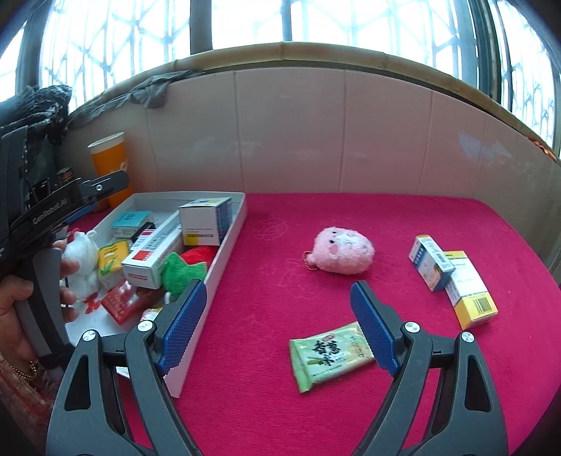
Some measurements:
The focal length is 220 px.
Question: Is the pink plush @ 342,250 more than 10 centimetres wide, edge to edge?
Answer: no

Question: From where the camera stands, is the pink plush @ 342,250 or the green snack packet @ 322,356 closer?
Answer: The green snack packet.

